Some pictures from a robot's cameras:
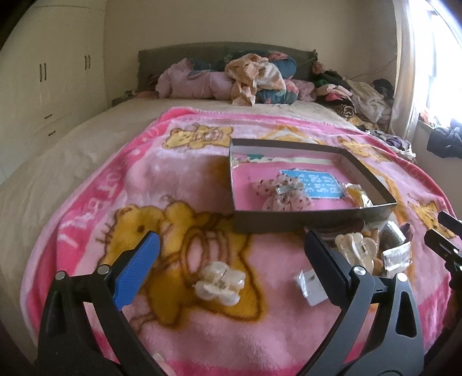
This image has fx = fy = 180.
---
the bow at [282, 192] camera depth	9.7 in
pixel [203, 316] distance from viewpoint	5.1 in
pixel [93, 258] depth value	6.4 in
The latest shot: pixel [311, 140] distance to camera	20.0 in
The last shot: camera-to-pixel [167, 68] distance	64.9 in
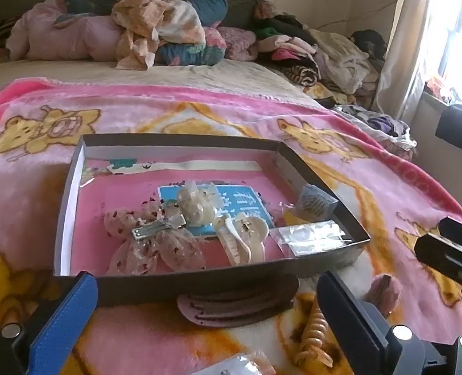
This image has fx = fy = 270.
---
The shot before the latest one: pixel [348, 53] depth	58.1 in
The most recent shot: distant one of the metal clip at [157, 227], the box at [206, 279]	The metal clip
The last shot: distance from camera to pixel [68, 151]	13.4 in
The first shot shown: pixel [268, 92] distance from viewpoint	42.4 in
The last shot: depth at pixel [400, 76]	59.6 in
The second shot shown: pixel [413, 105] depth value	60.7 in
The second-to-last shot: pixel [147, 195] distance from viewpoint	10.9 in
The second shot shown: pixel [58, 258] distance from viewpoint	6.5 in
